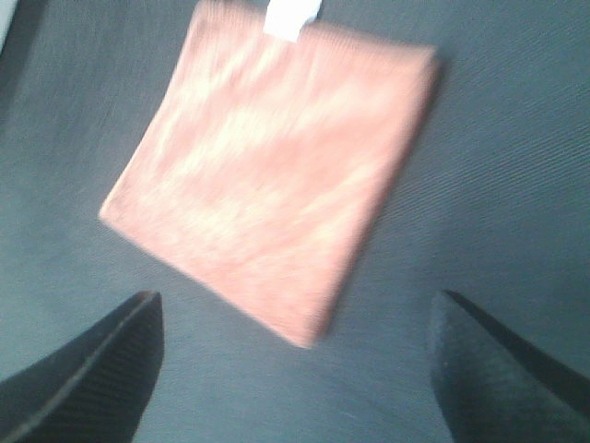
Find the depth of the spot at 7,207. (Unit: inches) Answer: Somewhere near 14.5 inches.
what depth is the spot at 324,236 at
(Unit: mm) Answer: It's roughly 238 millimeters from the lens.
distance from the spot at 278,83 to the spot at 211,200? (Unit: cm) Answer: Just about 7.8 centimeters.
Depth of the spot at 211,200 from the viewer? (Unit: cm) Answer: Roughly 27.2 centimeters.
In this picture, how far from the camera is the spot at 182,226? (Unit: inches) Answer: About 11.1 inches from the camera.
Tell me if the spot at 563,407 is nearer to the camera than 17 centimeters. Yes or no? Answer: Yes
